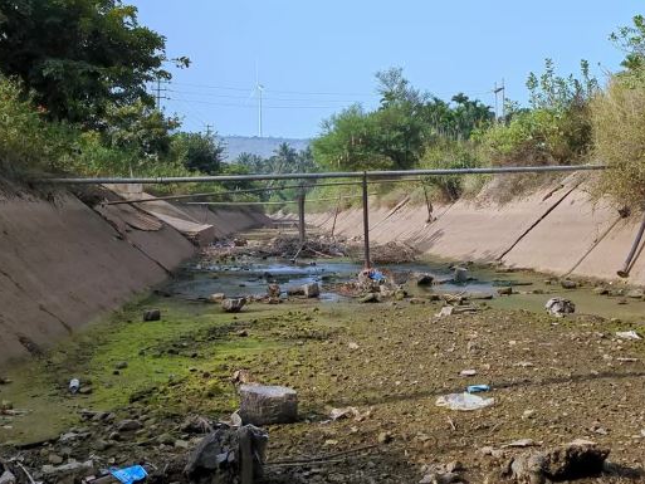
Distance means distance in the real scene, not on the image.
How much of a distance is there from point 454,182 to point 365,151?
12.5m

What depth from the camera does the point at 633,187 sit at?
34.0ft

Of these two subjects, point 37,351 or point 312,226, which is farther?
point 312,226

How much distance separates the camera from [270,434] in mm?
3580

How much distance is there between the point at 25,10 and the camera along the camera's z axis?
1307 cm

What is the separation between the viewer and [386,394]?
4258mm

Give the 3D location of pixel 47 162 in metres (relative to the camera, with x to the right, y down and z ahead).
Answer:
(-4.28, -1.23, 10.22)

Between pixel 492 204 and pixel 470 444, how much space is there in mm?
13711

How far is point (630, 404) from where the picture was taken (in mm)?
3844

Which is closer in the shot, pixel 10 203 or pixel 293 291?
pixel 10 203

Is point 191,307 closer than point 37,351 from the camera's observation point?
No

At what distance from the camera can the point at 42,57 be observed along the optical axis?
45.0 feet

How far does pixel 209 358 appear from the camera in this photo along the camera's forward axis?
5.56 metres

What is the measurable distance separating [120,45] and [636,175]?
1127cm

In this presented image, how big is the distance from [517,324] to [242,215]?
4301 centimetres

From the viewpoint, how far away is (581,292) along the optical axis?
357 inches

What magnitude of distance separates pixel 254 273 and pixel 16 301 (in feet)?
27.5

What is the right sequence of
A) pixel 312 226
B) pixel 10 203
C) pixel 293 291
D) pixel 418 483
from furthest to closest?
pixel 312 226 → pixel 293 291 → pixel 10 203 → pixel 418 483

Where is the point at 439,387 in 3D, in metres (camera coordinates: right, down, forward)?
(0.77, 0.96, 4.35)

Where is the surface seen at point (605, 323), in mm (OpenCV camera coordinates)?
(2754, 796, 6446)

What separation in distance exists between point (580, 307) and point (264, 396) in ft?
17.3

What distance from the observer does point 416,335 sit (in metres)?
6.11

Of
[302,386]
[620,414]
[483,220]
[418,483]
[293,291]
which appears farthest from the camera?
[483,220]
